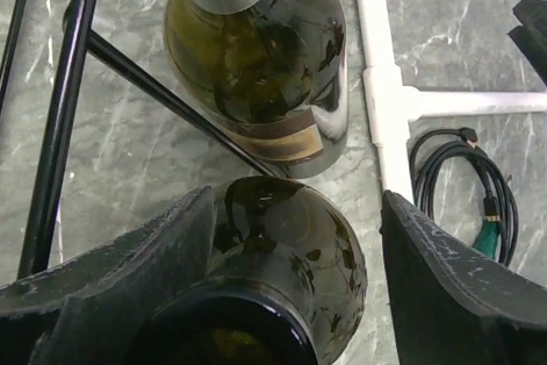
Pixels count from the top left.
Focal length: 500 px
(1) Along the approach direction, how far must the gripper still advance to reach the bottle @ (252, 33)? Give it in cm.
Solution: 5.5 cm
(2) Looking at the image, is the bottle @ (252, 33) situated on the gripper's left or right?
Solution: left
